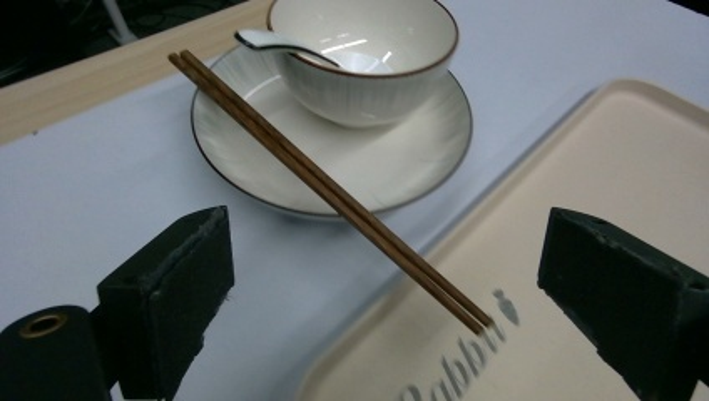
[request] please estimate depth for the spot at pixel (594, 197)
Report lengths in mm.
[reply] approx. 248 millimetres
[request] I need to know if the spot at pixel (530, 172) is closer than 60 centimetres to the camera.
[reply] yes
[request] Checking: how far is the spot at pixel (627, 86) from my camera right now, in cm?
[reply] approx. 31.1 centimetres
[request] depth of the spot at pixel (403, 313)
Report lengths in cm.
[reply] approx. 19.4 centimetres
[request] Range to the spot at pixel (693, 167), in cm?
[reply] approx. 27.0 centimetres
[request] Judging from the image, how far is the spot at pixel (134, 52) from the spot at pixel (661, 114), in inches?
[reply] approx. 18.4 inches
